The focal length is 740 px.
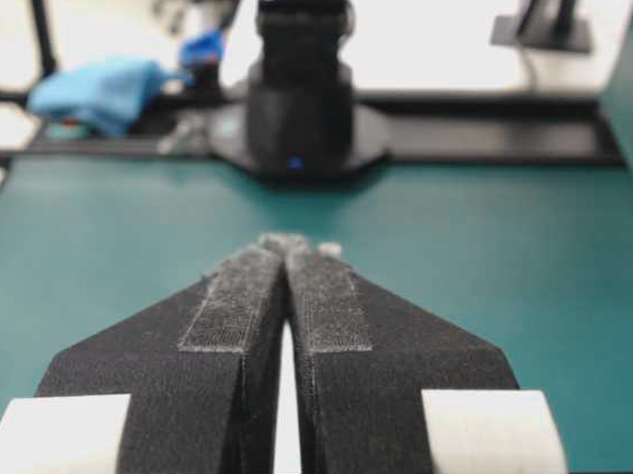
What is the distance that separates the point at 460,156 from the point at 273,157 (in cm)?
21.5

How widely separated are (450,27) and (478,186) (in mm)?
470

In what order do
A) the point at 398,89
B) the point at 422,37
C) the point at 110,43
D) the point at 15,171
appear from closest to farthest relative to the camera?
the point at 15,171 → the point at 398,89 → the point at 422,37 → the point at 110,43

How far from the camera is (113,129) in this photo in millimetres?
860

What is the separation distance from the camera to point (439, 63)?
1033 mm

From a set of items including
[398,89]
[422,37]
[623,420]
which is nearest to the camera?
[623,420]

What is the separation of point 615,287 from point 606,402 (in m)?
0.151

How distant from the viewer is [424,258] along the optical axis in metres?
0.675

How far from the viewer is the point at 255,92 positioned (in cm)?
76.8

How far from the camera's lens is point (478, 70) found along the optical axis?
1.015 metres

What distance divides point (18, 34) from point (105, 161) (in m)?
2.685

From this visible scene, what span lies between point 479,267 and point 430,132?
27.1 centimetres

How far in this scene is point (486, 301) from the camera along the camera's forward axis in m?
0.623

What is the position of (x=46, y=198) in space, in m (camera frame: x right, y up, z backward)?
(-0.276, 0.039, -0.747)

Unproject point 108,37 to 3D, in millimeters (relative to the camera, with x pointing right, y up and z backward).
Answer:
(-864, 827, -3031)

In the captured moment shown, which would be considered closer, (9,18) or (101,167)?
(101,167)

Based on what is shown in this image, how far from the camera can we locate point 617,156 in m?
0.845

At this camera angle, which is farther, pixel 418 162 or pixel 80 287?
pixel 418 162

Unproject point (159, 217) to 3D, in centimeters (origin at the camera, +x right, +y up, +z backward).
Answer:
(-15.5, 1.9, -72.1)

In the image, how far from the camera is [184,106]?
0.938 metres

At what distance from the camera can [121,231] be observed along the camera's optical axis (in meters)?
0.698

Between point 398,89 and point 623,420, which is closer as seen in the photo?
point 623,420

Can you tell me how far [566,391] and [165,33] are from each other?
9.368 ft
